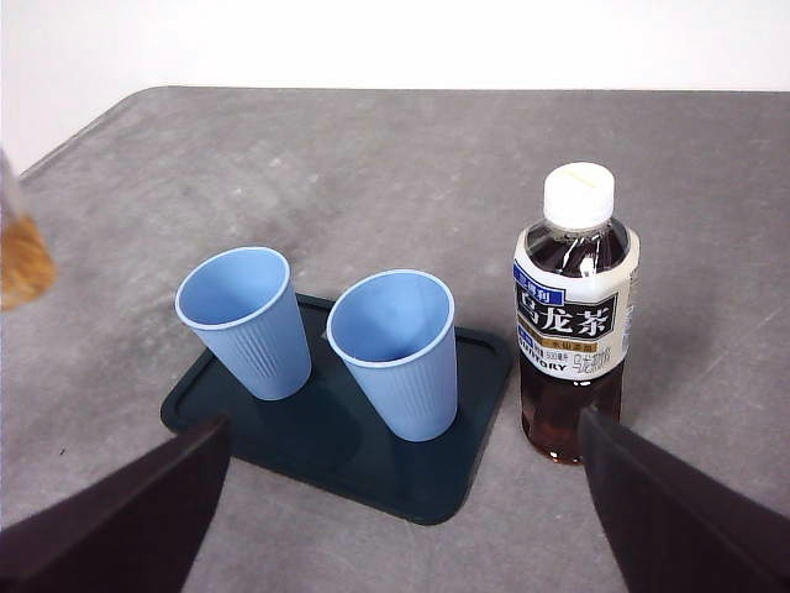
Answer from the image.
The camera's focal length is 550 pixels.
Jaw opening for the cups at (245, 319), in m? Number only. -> 0.073
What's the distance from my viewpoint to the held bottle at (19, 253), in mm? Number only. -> 332
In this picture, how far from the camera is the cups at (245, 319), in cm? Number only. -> 37.4
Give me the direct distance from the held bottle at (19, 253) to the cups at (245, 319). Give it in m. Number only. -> 0.135
